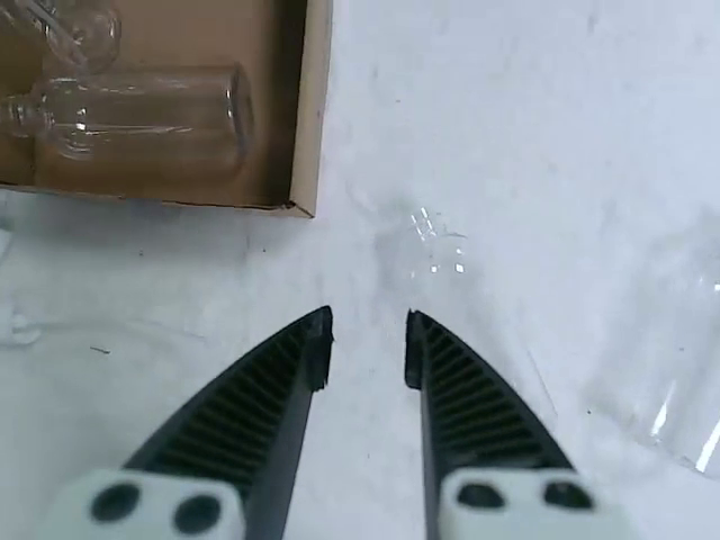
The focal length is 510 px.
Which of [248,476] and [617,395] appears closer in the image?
[248,476]

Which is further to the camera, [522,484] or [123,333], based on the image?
[123,333]

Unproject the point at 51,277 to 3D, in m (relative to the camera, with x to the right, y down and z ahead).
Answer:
(-0.164, 0.004, 0.262)

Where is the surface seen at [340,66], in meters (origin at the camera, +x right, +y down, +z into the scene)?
(-0.015, -0.104, 0.259)

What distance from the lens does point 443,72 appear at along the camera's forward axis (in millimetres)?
256

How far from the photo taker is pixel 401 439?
26.1 centimetres

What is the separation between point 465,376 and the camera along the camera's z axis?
0.367ft

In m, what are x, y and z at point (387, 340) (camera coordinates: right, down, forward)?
(0.009, 0.036, 0.261)

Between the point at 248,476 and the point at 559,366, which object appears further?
the point at 559,366

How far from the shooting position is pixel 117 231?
26.2 centimetres

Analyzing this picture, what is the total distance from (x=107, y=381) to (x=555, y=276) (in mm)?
236

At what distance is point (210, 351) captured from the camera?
0.863 ft

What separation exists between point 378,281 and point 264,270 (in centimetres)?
5.9

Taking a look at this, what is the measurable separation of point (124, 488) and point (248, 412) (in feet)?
0.09

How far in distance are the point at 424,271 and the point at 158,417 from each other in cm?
15.7

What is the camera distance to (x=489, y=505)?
0.248 feet

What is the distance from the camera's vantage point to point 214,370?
263 millimetres

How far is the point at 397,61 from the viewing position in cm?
25.8

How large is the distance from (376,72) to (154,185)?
126mm

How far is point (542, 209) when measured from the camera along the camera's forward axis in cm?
25.6

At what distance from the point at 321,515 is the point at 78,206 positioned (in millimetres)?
202
